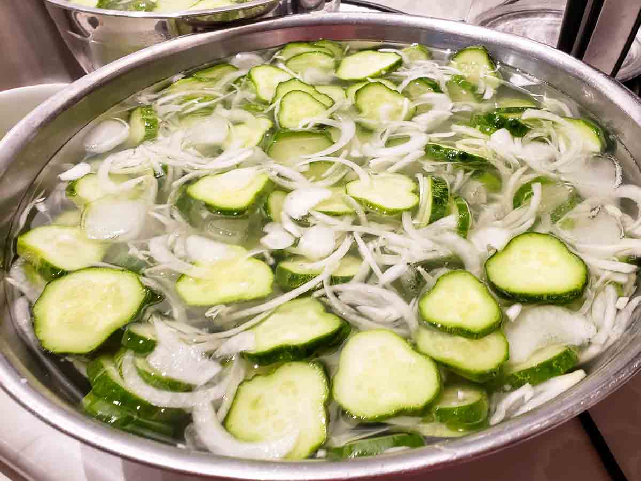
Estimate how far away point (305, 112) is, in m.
0.583
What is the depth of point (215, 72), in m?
0.642
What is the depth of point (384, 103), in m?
0.591
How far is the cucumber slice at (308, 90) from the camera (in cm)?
60.5
